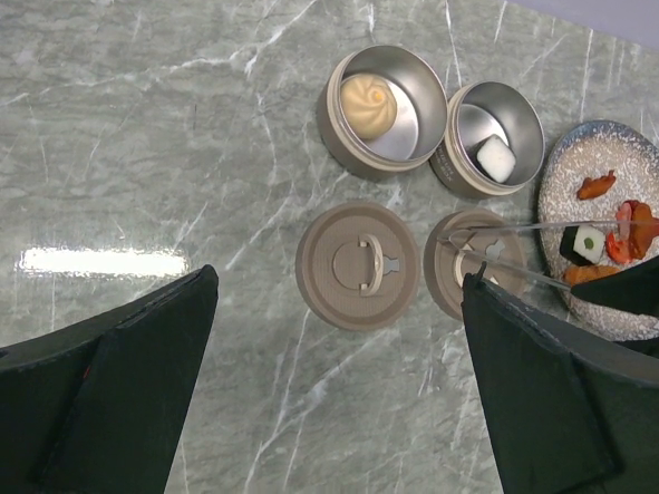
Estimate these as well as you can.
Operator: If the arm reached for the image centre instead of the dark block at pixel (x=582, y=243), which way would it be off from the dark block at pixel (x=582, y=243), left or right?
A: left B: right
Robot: A
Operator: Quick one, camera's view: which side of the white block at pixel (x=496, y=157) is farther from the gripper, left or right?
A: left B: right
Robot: B
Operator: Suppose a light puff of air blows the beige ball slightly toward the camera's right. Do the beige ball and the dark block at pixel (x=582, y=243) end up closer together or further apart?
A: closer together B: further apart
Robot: A
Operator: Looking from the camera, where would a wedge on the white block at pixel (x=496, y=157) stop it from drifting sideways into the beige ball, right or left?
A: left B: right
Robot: A
